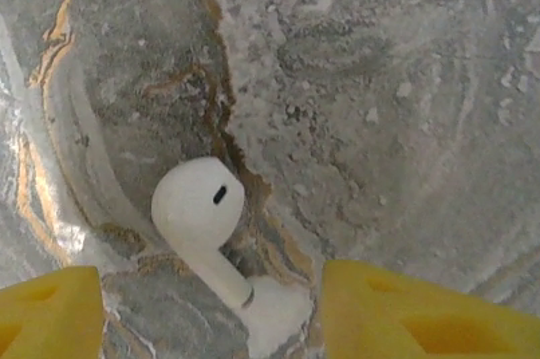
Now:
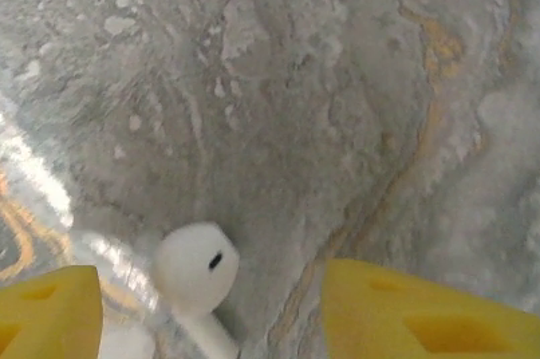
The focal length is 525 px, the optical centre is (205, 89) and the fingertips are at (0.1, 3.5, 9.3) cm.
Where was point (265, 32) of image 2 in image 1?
out of view
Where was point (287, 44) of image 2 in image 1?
out of view
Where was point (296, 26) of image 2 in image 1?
out of view
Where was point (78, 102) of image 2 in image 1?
[355, 51]
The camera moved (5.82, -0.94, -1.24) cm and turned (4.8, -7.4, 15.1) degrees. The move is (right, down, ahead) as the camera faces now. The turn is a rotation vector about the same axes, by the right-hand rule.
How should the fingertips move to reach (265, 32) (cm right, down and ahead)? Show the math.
Match in image 1: out of view, so can't triangulate
Estimated depth ≈ 9.0 cm
Right of the camera = (x - centre x) * depth / focal length = (265 - 205) * 9.0 / 525 = 1.0 cm
Down from the camera = (y - centre y) * depth / focal length = (32 - 89) * 9.0 / 525 = -1.0 cm
Offset = (right, down, depth) - fingertips = (1.0, -1.0, 9.0) - (0.1, 3.5, 9.3) = (0.9, -4.5, -0.3) cm
Between the fingers? no
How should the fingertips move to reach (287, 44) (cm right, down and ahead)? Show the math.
Match in image 1: out of view, so can't triangulate
Estimated depth ≈ 9.0 cm
Right of the camera = (x - centre x) * depth / focal length = (287 - 205) * 9.0 / 525 = 1.4 cm
Down from the camera = (y - centre y) * depth / focal length = (44 - 89) * 9.0 / 525 = -0.8 cm
Offset = (right, down, depth) - fingertips = (1.4, -0.8, 9.0) - (0.1, 3.5, 9.3) = (1.3, -4.3, -0.3) cm
Between the fingers? no
